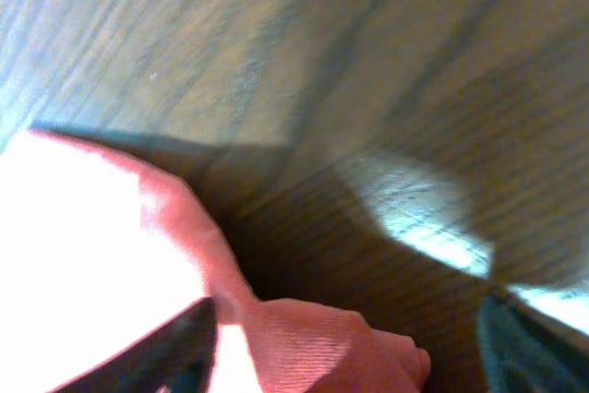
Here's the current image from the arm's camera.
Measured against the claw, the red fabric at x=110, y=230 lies left.
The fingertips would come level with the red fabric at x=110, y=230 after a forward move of 5cm.
